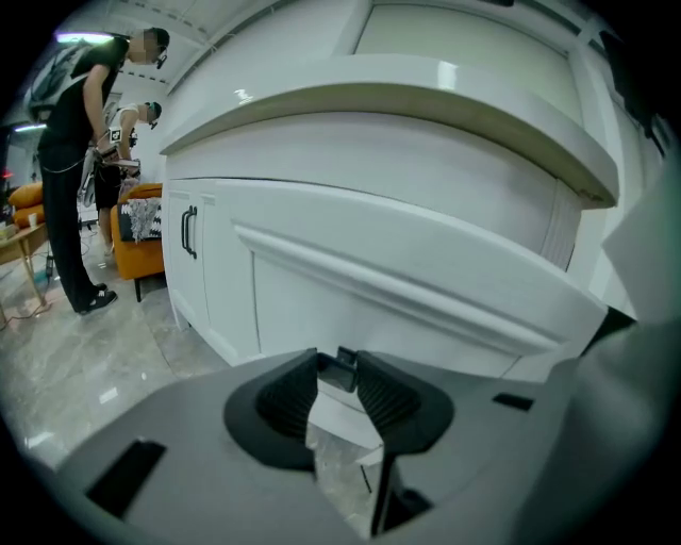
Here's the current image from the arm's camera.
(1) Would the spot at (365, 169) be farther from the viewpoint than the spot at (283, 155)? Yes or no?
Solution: no
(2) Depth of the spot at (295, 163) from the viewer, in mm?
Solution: 170 mm
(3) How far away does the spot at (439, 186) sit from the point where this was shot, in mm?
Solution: 125 mm
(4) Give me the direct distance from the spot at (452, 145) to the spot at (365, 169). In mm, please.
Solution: 90 mm
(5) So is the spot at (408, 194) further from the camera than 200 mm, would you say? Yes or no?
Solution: no
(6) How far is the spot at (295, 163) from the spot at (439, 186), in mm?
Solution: 163 mm
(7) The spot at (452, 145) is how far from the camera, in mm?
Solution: 108 mm
